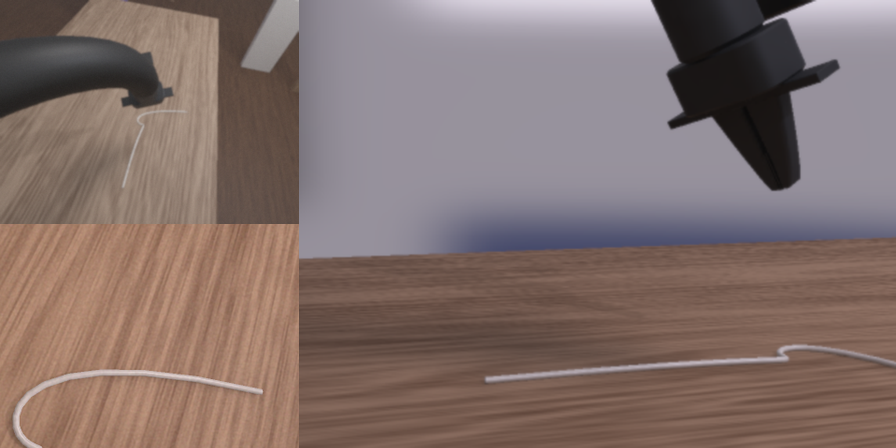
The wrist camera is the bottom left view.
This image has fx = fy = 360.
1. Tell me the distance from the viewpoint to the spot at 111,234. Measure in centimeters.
26.9 centimeters.
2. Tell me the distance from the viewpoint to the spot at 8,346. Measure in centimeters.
21.9 centimeters.
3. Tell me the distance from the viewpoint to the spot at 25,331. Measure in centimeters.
22.6 centimeters.
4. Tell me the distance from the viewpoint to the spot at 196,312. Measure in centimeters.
27.7 centimeters.
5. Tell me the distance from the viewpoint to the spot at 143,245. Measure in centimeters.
27.7 centimeters.
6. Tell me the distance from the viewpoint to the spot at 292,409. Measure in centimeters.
28.5 centimeters.
